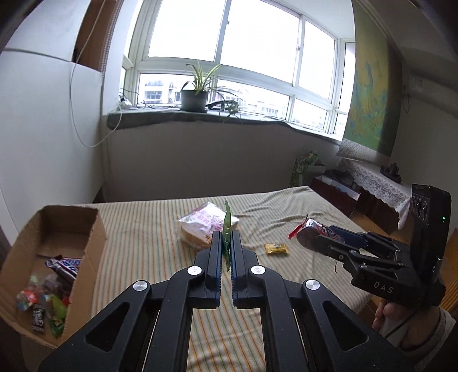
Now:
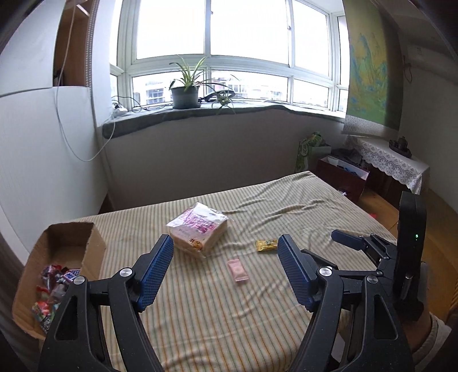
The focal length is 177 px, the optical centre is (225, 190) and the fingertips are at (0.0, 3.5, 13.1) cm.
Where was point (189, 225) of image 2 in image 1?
[202, 223]
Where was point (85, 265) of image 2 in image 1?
[88, 254]
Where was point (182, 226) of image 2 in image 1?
[196, 223]
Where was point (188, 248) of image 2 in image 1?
[202, 245]
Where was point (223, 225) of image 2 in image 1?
[233, 227]
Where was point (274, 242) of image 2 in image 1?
[282, 246]
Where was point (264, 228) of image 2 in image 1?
[271, 233]
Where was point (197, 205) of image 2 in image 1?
[209, 205]
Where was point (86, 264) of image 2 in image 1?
[88, 253]
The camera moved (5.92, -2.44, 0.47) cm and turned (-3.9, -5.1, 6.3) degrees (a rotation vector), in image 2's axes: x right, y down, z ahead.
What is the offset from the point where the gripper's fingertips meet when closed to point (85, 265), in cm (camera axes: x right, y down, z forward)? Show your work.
In image 1: (88, 254)
Lens distortion: too large to triangulate
Depth ≈ 19.7 cm
Right of the camera ≈ -22.5 cm
Down from the camera ≈ 12.0 cm
From the fingertips = (right, down, depth) − fingertips = (-22.5, 12.0, 19.7) − (0.0, 3.5, 13.1) = (-22.5, 8.5, 6.6) cm
Is that point where the fingertips would close? no
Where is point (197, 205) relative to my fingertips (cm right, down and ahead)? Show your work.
In image 1: (209, 205)
Lens distortion: small
Corrected for the turn = (209, 205) rotated by (3.9, 5.1, -6.3) degrees = (226, 194)
Shift in x = 226 − 197 = 29 px
Pixels from centre = 226 − 225 = 1 px
Depth = (focal length × move right − pixels from centre × move ahead) ÷ shift = (177 × 5.92 − 1 × 0.47) ÷ 29 = (1047.84 − 0.47) ÷ 29 = 1047.37 ÷ 29 = 36.1 cm
Right of the camera = (x − centre x) × depth ÷ focal length = (197 − 225) × 36.1 ÷ 177 = -5.7 cm
Down from the camera = (y − centre y) × depth ÷ focal length = (205 − 190) × 36.1 ÷ 177 = 3.1 cm
From the fingertips = (right, down, depth) − fingertips = (-5.7, 3.1, 36.1) − (0.0, 3.5, 13.1) = (-5.7, -0.4, 23.0) cm
Is that point where the fingertips would close? no
